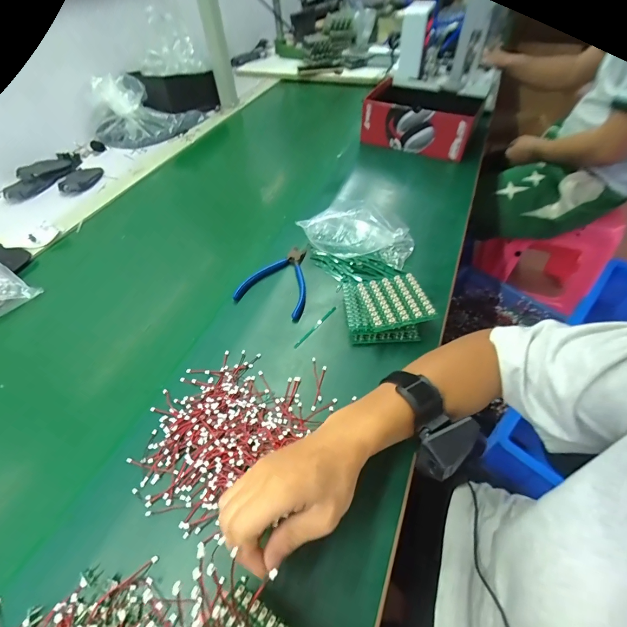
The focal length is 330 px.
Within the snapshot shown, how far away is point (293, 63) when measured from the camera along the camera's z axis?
4.104ft

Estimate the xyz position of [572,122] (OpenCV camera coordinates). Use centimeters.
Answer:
(77.9, -57.6, 98.7)

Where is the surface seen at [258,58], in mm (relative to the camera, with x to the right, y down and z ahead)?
(-232, -1064, 1370)

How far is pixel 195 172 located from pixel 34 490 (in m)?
1.016

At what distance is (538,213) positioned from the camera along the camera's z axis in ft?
3.377

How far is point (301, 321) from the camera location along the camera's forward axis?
45.8cm

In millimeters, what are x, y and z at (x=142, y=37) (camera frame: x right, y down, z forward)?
(-453, -728, 866)

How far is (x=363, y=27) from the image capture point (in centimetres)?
112.6

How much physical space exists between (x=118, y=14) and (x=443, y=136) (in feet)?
2.779

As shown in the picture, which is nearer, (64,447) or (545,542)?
(545,542)

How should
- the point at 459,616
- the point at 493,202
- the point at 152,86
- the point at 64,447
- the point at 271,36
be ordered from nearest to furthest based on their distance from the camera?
the point at 459,616, the point at 64,447, the point at 152,86, the point at 493,202, the point at 271,36

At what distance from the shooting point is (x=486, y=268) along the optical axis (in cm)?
125.5

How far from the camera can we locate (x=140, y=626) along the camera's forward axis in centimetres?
26.3

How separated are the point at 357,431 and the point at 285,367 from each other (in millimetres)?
148

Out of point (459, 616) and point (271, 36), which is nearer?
point (459, 616)

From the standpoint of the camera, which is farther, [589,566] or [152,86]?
[152,86]

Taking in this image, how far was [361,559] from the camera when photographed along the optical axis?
29.6 centimetres

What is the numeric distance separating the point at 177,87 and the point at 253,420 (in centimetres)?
104.2

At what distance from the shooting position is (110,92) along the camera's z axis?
830 millimetres

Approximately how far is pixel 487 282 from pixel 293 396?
85.8 centimetres

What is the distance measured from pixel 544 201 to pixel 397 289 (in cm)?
86.8

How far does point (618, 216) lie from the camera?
1039 mm

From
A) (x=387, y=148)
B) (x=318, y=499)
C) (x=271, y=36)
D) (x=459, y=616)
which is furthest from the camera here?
(x=271, y=36)
